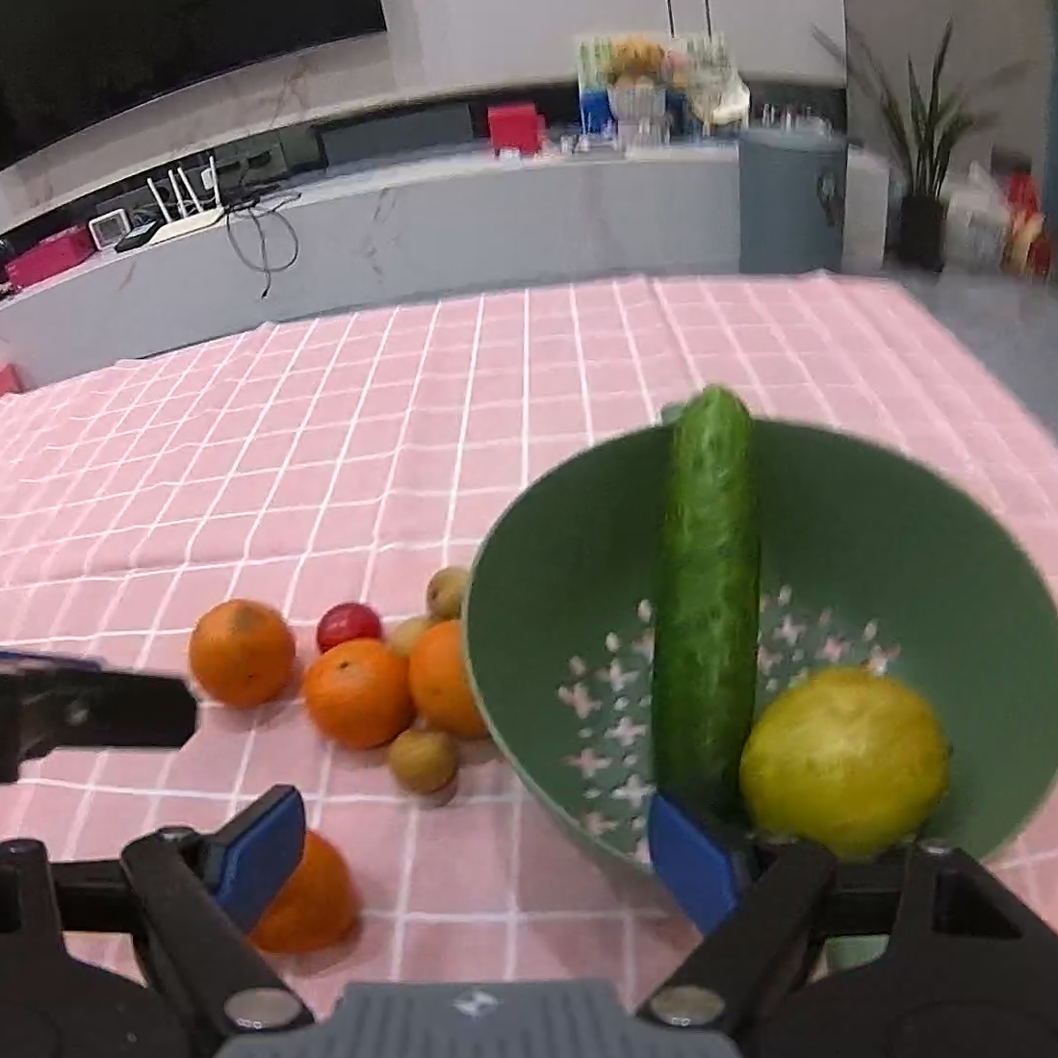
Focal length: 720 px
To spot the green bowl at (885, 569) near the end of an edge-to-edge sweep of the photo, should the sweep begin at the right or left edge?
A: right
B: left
B
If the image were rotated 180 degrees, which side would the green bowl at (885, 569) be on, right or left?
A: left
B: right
A
